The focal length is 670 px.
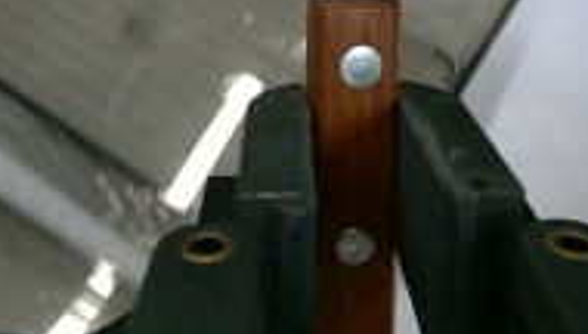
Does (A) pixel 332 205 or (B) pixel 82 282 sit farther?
(B) pixel 82 282

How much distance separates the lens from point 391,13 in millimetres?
88

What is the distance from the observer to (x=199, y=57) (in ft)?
0.95

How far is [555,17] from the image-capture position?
32.6 cm

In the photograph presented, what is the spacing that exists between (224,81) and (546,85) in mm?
149

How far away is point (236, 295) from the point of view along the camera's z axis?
62 mm

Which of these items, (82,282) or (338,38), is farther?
(82,282)

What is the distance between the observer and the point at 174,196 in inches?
10.40

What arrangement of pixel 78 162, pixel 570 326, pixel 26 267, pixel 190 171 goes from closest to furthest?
pixel 570 326 < pixel 78 162 < pixel 26 267 < pixel 190 171

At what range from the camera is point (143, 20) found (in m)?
0.29

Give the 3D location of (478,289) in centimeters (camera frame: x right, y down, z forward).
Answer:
(2.0, 1.3, 7.3)

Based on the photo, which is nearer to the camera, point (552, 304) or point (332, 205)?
point (552, 304)

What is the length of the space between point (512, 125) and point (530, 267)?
24.7 cm

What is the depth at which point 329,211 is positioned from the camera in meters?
0.10

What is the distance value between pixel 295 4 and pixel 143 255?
0.13 meters

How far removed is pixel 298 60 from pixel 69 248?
0.12m

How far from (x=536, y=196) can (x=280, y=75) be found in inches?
4.74

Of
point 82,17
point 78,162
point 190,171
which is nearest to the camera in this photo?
point 78,162

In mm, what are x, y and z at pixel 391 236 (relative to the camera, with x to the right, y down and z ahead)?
(14, 10, 96)

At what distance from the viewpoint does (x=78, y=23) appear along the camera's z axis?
0.29 metres

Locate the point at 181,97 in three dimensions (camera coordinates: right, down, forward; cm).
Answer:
(-4.7, -3.0, 28.1)

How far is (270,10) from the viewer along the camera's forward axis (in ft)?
1.00

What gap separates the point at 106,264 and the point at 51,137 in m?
0.07
